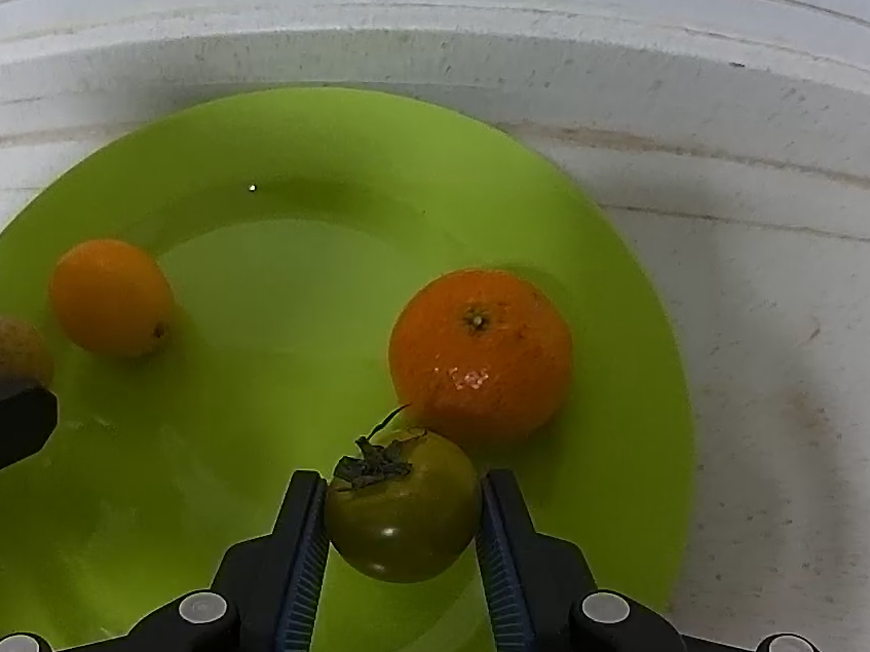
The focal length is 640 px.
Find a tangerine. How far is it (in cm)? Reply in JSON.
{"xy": [481, 350], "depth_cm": 13.2}
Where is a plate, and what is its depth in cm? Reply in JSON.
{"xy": [292, 217], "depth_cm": 19.1}
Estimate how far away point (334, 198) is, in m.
0.19
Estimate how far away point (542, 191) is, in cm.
17.6
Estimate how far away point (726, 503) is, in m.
0.15
